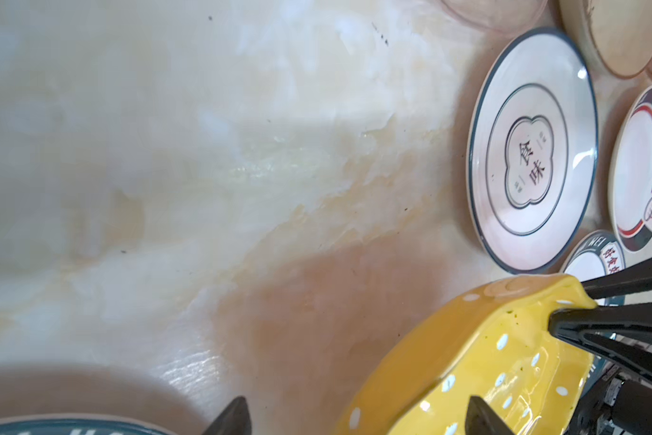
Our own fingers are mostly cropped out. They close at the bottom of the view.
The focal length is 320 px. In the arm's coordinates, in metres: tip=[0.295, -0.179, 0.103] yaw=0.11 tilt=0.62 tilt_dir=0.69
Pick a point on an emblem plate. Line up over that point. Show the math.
Emblem plate: pixel (532, 151)
Going straight down, the gripper lands at: (265, 307)
Gap right in the picture: about 0.238 m
Gap up in the picture: about 0.087 m
Picture right, in the arm's axes = (cos(yaw), sin(yaw)) = (cos(0.11), sin(0.11)) = (0.994, 0.110)
Picture up, in the arm's axes = (-sin(yaw), cos(yaw)) = (-0.110, 0.994)
Move = gap right * picture right + gap up * picture up = 0.238 * (0.994, 0.110) + 0.087 * (-0.110, 0.994) = (0.227, 0.113) m
Goal = tip + move = (0.295, -0.179) + (0.227, 0.113) = (0.522, -0.066) m
Length of the move = sqrt(0.227^2 + 0.113^2) = 0.254 m
Lined up to begin with (within 0.02 m)? 0.254 >= 0.02, so no
